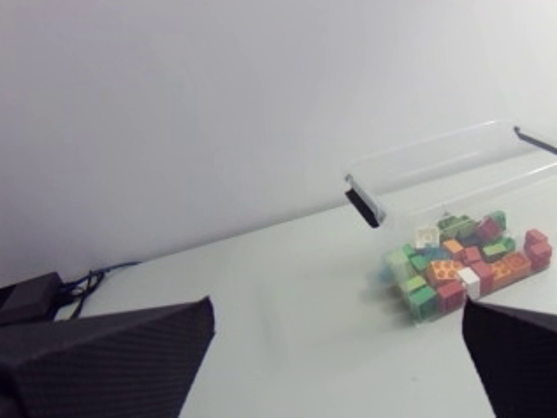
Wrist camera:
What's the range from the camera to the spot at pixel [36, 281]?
Depth: 77.0 centimeters.

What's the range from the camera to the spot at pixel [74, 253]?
Depth: 82.7 centimeters.

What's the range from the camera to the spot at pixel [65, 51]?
Depth: 64.7 centimeters.

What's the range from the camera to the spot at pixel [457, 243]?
Depth: 40.8 centimeters.

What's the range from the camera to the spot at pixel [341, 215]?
Depth: 78.3 centimeters.

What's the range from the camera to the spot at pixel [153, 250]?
Depth: 83.8 centimeters.

